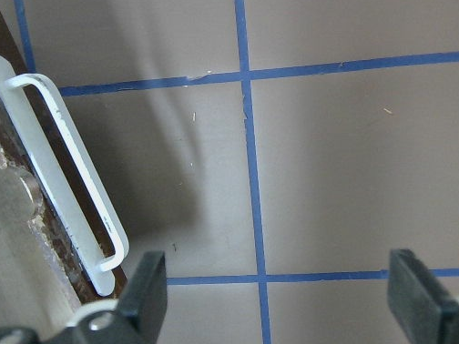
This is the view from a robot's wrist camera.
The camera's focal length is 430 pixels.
Measure the sideways offset of the white handle seen at (9, 85) from the jaws.
Answer:
Left by 0.190 m.
Up or down, and how much, to bring the fingers in line with the white handle seen at (9, 85) in the wrist camera picture?
Answer:
Up by 0.061 m.
How far forward, along the gripper's axis, is the white handle seen at (9, 85) from the tips of the jaws?
Answer:
About 0.165 m.
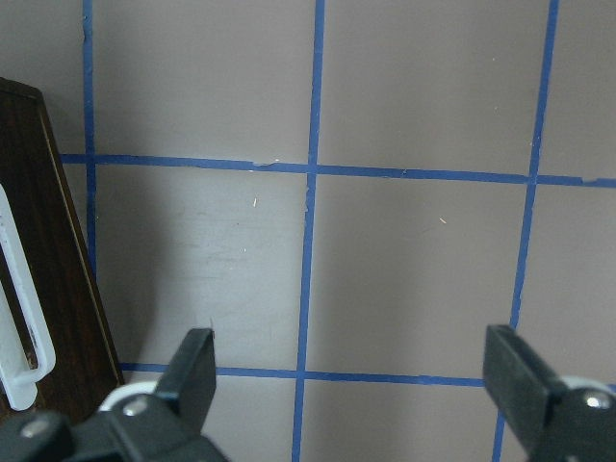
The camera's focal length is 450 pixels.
Measure the sideways offset of the white handle from the jaws.
Answer:
Left by 0.240 m.
Up or down, and how much, to bring the fingers in line with the white handle in the wrist camera picture?
Answer:
Down by 0.112 m.
How far forward, along the gripper's axis, is the white handle from the tips of the jaws?
Answer:
About 0.158 m.
